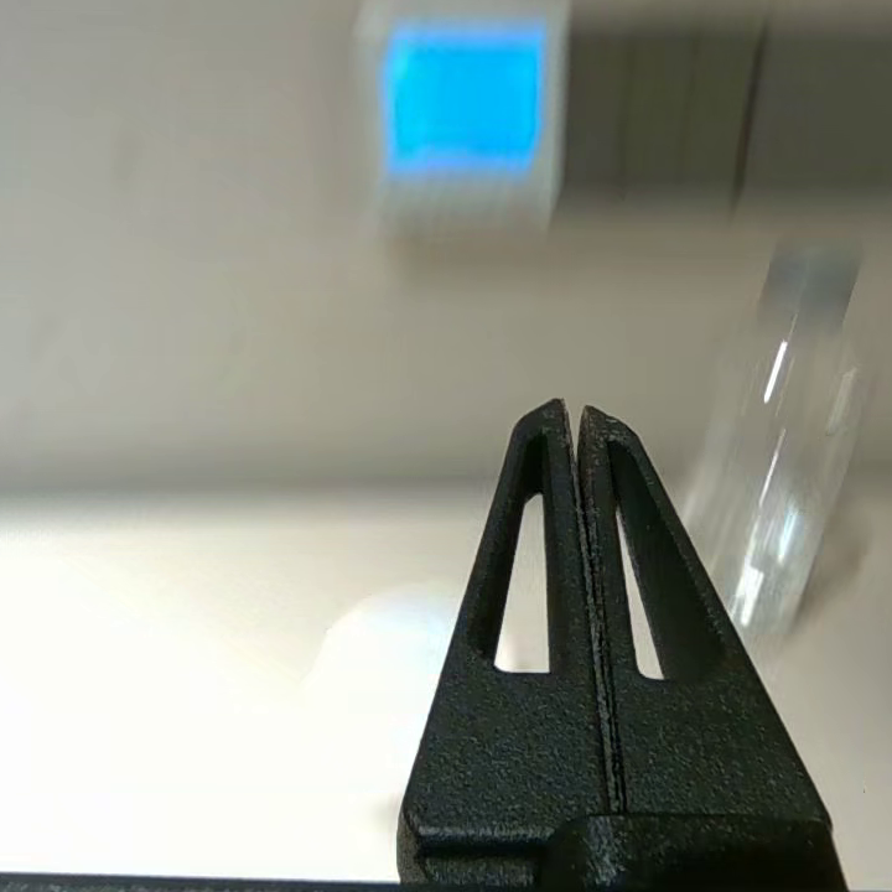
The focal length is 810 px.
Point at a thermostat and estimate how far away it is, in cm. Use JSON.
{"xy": [460, 60], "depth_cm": 34.0}
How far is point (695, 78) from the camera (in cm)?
35.2
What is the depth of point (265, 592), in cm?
41.9
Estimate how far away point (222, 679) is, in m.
0.38
